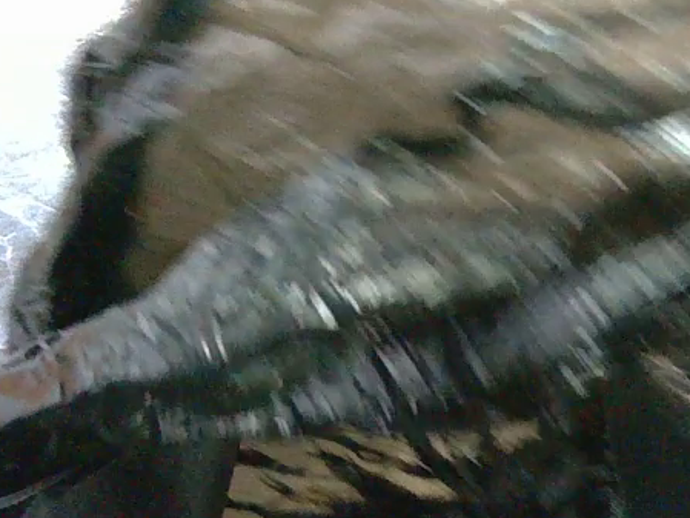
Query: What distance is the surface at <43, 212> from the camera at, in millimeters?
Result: 181
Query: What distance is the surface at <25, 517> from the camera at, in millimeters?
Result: 73
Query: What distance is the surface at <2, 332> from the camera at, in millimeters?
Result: 179
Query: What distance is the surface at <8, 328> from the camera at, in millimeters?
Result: 179
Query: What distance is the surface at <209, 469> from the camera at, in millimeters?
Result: 128
